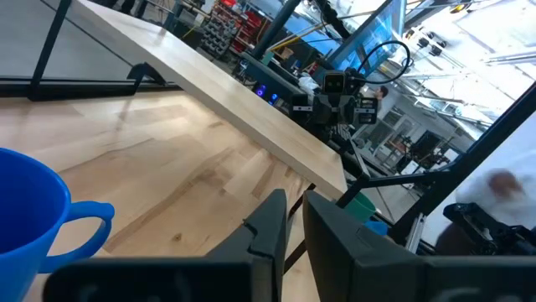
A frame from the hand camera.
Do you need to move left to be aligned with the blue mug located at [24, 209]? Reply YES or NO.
YES

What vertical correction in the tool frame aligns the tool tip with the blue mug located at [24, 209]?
Down by 1.6 inches

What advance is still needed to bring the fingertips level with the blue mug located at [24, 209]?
2.3 inches

